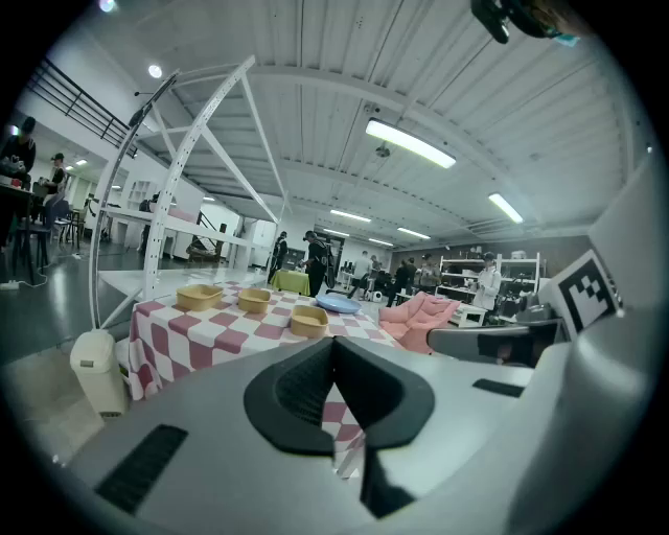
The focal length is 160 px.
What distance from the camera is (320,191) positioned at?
4.162 meters

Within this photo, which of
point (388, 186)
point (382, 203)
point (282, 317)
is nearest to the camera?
point (282, 317)

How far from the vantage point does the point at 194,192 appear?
110.82 inches

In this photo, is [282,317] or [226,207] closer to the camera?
[282,317]

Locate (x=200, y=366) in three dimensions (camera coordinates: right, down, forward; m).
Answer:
(-0.320, 0.251, 0.273)

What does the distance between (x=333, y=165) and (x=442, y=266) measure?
173.39 inches

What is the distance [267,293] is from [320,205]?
462.5 cm

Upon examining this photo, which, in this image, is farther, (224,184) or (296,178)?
(296,178)

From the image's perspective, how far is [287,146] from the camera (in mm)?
2470

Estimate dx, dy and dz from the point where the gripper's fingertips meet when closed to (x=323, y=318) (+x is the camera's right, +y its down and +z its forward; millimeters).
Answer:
(-40, 141, 426)

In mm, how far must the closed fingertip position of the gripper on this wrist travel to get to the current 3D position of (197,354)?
405

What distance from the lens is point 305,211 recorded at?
5.047 meters

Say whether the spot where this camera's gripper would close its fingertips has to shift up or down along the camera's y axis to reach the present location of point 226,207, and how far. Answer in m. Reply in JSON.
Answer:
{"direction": "up", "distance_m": 0.771}

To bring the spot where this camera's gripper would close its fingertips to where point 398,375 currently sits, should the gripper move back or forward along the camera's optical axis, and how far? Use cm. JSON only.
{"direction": "back", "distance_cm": 5.6}

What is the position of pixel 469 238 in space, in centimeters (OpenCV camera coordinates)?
(436.0, -77.0, 405.1)

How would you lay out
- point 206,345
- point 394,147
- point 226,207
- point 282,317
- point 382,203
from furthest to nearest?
point 382,203 → point 394,147 → point 226,207 → point 282,317 → point 206,345

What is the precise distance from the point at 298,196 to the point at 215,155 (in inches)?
175.61

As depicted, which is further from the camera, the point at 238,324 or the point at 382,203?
the point at 382,203

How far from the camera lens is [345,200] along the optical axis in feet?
14.515

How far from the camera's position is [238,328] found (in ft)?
1.196

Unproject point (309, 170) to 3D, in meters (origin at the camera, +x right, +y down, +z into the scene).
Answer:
(-0.460, -1.885, 2.938)

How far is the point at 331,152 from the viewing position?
2.481 metres

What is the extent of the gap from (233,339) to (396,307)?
1.875 metres

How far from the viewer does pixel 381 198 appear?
381.9 centimetres

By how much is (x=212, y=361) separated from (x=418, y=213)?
16.291 feet

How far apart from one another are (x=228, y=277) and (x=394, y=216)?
15.364 feet

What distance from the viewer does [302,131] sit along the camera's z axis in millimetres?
2044
